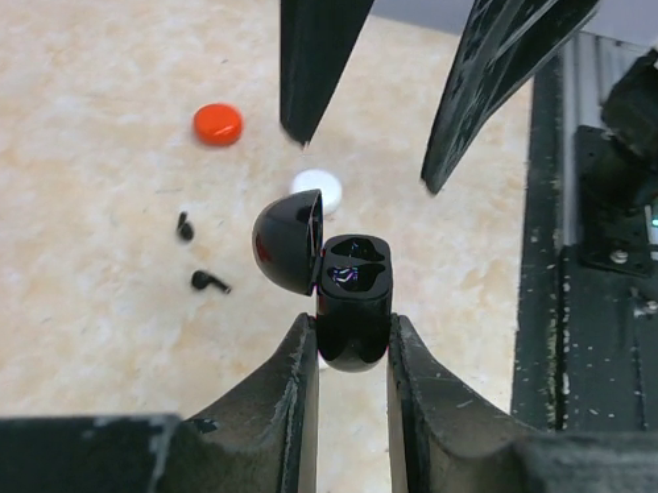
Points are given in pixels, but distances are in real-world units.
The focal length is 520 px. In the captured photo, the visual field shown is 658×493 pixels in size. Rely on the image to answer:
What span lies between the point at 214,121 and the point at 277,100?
0.09m

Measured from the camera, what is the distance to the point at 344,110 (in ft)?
1.87

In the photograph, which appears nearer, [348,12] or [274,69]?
[348,12]

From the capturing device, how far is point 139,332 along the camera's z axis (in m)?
0.40

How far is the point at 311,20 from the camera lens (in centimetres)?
13.9

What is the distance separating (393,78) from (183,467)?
621 mm

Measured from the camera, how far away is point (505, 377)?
39.3 centimetres

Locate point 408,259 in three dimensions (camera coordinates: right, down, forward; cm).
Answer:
(7.1, 1.1, 45.9)

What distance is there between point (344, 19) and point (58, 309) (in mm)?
350

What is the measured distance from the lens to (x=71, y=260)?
43.3 cm

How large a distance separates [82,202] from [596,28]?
0.68 metres

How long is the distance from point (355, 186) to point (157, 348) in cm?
23.5

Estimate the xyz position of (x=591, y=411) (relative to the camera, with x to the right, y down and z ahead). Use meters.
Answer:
(0.202, 0.127, 0.381)

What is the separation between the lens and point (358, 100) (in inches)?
22.90

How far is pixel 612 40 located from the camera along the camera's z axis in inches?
27.39

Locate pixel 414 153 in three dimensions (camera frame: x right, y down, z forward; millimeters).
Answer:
(90, -97, 539)

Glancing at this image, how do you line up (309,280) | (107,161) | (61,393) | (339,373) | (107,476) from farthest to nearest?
(107,161)
(61,393)
(309,280)
(339,373)
(107,476)

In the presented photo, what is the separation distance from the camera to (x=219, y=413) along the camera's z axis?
0.263 feet

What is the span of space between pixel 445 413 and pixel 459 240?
0.41 metres

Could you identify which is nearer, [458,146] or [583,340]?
[458,146]

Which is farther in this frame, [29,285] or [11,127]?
[11,127]

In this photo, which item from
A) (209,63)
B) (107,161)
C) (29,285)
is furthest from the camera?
(209,63)

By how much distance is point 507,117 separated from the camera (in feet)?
1.93
